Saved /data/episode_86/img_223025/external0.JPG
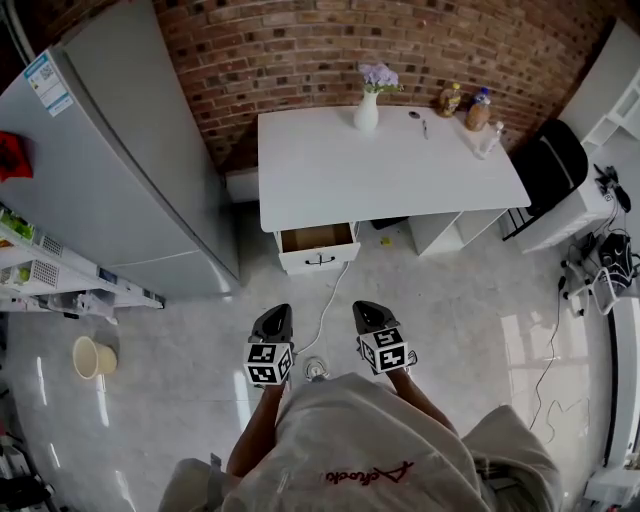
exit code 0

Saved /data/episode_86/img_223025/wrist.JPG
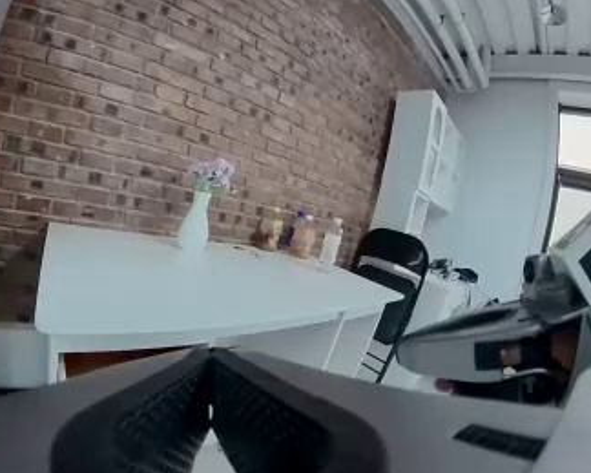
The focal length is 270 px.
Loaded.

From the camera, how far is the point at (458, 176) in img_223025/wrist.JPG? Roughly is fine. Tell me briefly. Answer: Maybe 2489 mm.
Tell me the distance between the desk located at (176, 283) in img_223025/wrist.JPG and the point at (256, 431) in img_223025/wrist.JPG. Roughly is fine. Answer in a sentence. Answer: It's about 572 mm.
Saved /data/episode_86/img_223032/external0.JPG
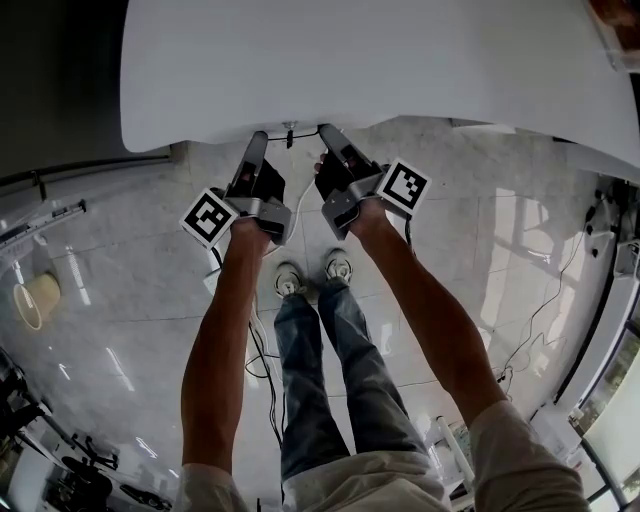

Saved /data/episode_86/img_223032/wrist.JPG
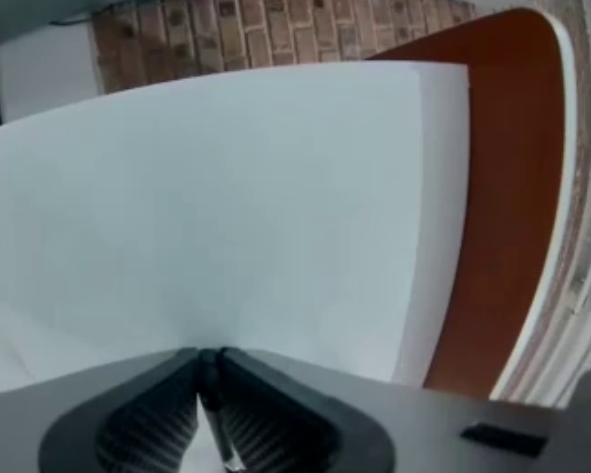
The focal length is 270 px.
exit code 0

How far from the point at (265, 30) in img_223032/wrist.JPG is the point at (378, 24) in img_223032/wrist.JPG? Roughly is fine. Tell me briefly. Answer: Best guess: 313 mm.
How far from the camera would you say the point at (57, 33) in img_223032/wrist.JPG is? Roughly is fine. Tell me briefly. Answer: Approximately 370 mm.
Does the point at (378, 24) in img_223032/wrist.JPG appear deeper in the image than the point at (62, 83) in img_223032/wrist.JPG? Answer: yep
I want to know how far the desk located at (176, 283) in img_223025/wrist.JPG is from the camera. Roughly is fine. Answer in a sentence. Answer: I'd estimate 587 mm.
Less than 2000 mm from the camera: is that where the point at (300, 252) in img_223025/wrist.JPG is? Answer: yep
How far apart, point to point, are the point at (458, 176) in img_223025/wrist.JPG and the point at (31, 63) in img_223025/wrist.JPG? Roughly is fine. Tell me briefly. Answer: approx 3044 mm
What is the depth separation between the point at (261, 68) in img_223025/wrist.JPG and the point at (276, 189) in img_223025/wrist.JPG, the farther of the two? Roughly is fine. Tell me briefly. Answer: Close to 240 mm.
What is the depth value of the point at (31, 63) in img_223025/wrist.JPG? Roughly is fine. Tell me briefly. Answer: Looks like 468 mm.
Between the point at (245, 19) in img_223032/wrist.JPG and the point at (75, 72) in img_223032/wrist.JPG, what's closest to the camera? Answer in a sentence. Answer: The point at (75, 72) in img_223032/wrist.JPG is in front.
